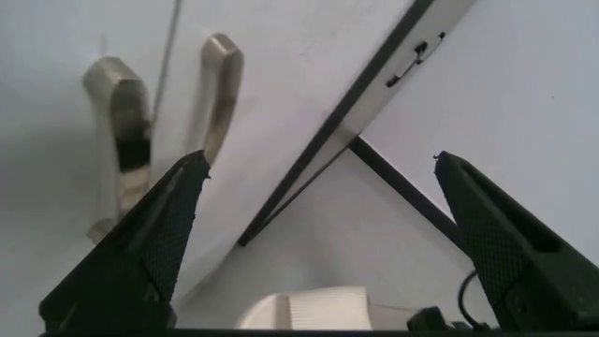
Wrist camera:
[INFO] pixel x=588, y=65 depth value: 67.6 cm
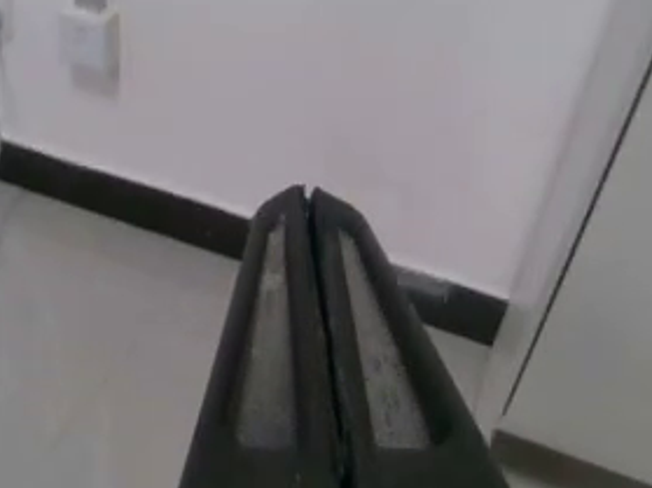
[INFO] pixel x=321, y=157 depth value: 85.4 cm
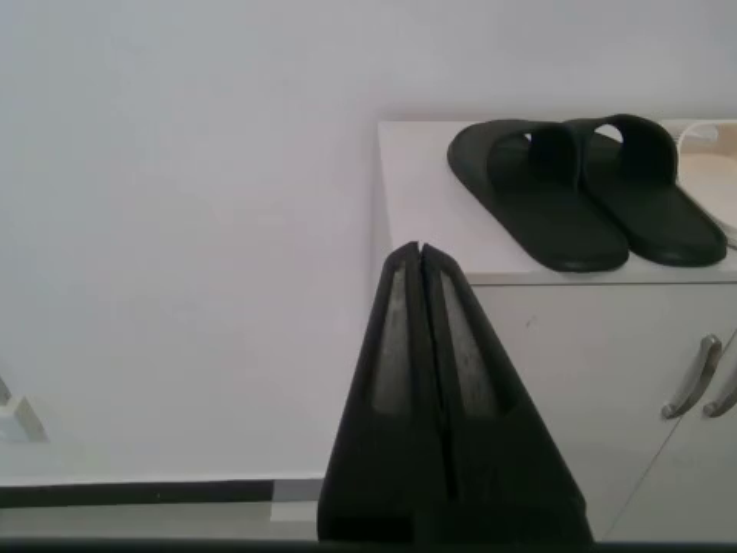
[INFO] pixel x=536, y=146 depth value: 38.6 cm
